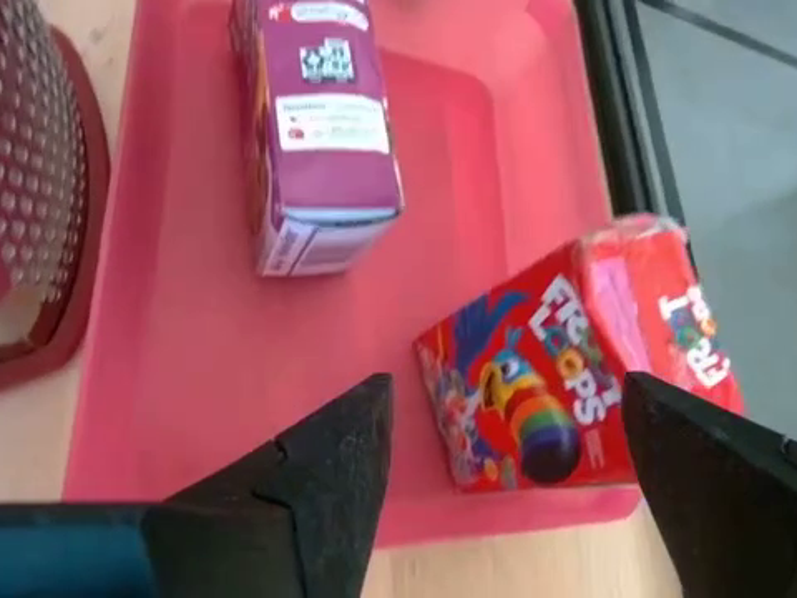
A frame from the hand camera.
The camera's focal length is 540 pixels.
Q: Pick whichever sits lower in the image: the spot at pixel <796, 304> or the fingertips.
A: The fingertips.
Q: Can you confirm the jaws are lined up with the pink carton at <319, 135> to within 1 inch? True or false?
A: False.
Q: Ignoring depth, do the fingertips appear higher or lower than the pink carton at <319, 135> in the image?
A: Lower.
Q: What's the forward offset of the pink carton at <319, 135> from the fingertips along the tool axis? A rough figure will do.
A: 3 inches.
